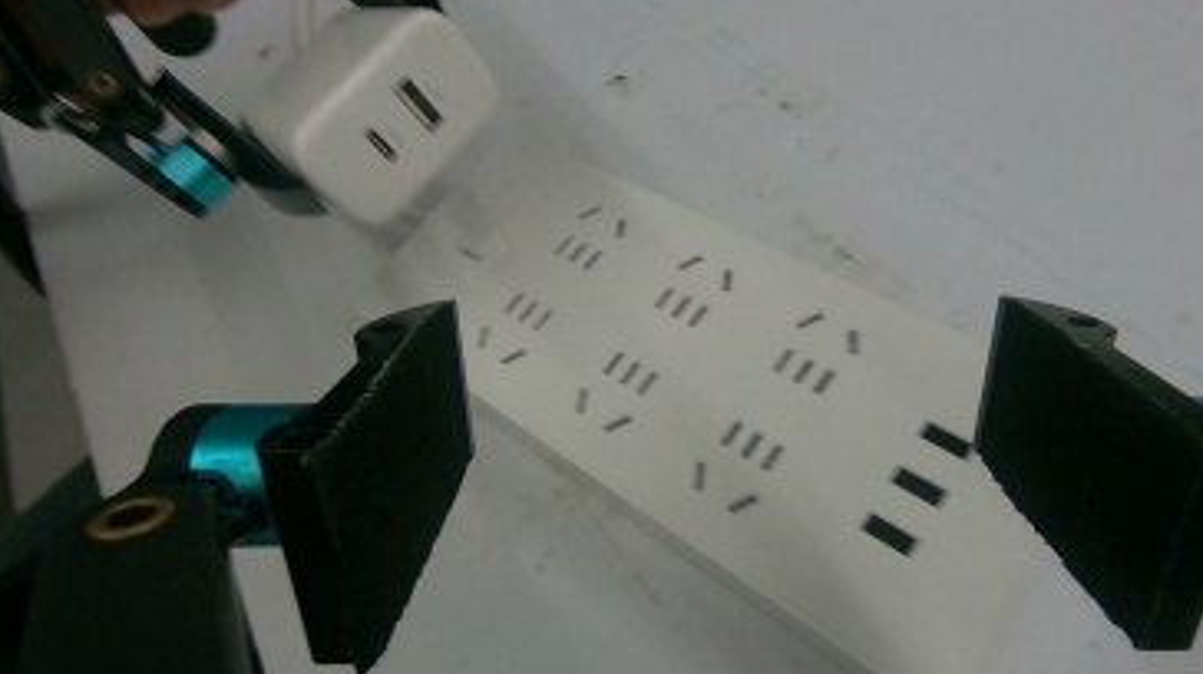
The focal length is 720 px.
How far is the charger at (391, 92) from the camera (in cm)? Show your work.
True size ≈ 5.7 cm
Opposite edges: (304, 181), (458, 26)
Size in pixels = sqrt((458 - 304)^2 + (181 - 26)^2) = 218 px
Distance = focal length * true size / size in pixels = 720 * 5.7 / 218 = 18.8 cm
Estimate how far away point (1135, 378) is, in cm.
8.2
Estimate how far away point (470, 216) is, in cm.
24.8
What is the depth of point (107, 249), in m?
0.332
